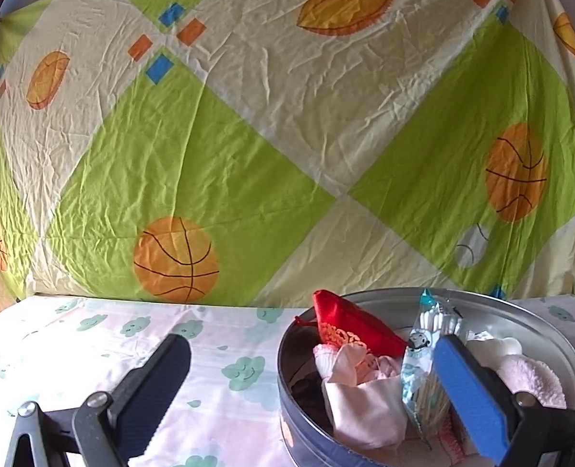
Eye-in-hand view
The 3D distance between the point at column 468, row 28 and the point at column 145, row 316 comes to 690mm.
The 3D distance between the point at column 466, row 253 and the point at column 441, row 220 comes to 69mm.
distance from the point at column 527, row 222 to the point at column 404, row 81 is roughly 302mm
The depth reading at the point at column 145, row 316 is 423mm.
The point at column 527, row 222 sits 365mm from the camera.
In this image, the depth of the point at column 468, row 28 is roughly 309mm.
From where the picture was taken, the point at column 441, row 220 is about 394mm away.
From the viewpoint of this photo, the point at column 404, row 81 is 344mm away.
